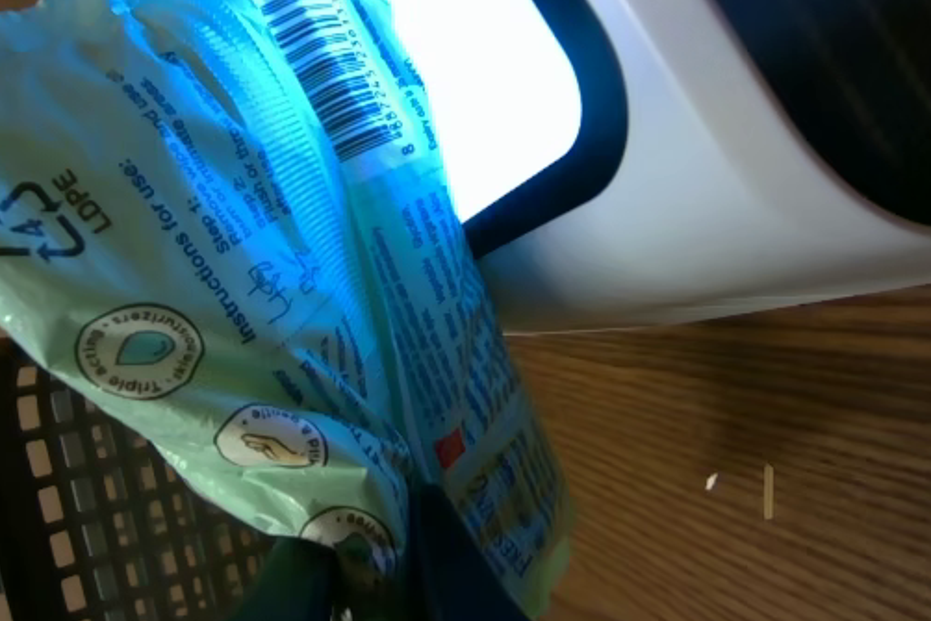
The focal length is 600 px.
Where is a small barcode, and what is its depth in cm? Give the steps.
Pixel: (314, 34)
Opposite edges: (302, 86), (365, 54)
Size in pixels = sqrt((365 - 302)^2 + (86 - 54)^2) = 71 px
Real size ≈ 1.1 cm
Depth = focal length * real size / size in pixels = 600 * 1.1 / 71 = 9.3 cm
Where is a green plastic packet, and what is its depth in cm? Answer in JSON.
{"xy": [141, 151], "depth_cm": 7.5}
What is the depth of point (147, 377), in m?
0.073
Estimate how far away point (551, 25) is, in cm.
6.8
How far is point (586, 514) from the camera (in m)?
0.198
